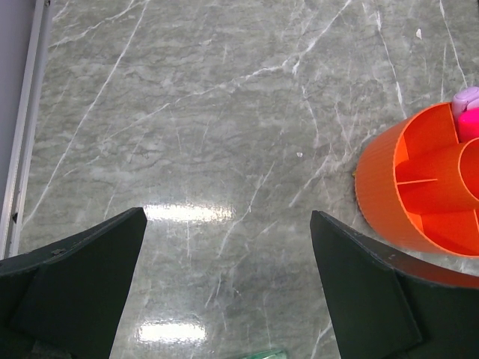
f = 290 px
The remaining forward travel before the fingers are even with the orange organiser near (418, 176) is one hundred ten millimetres.
The pink-capped marker near (468, 123) lies to the gripper's right.
The lateral correction needed for the orange organiser is to the right.
